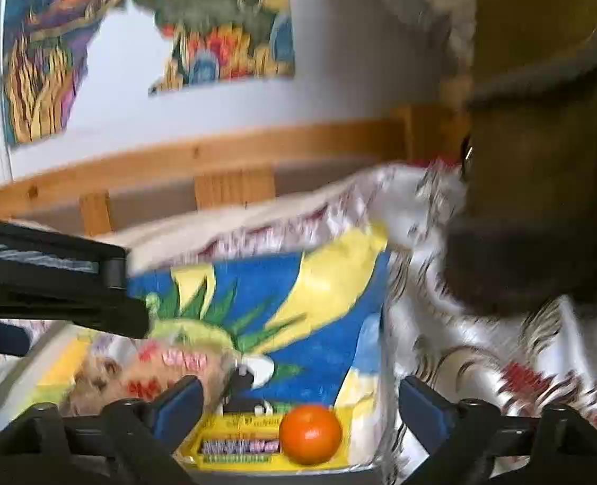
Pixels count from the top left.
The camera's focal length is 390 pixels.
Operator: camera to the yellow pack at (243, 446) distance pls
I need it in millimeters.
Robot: About 208 millimeters.
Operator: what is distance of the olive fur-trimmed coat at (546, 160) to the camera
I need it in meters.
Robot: About 0.194 meters.
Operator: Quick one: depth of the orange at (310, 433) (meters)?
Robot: About 0.184 meters.
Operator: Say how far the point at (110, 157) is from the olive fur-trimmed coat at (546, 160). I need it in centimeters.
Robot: About 56.5 centimeters.
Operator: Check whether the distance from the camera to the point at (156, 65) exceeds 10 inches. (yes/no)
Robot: Yes.
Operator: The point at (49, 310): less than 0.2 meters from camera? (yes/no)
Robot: Yes.
